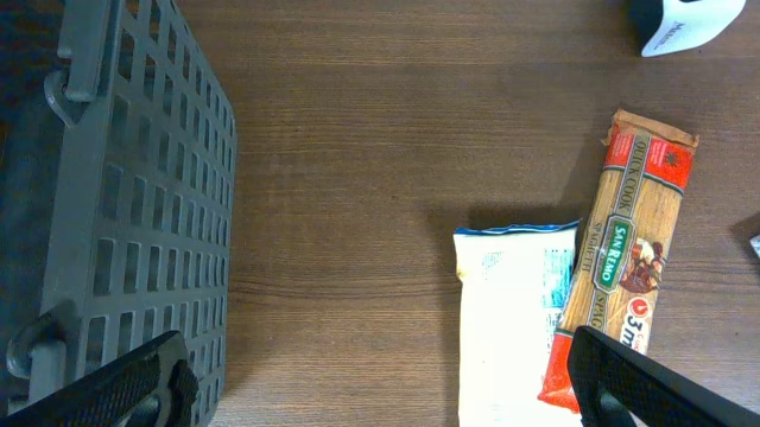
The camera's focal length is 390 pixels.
Query: fingertips to the white packet, forward component along the gripper's pointing direction only?
Result: 255 millimetres
Query: The gripper needs to line up with the white packet; what side-to-side move does that take?
Result: right 130 millimetres
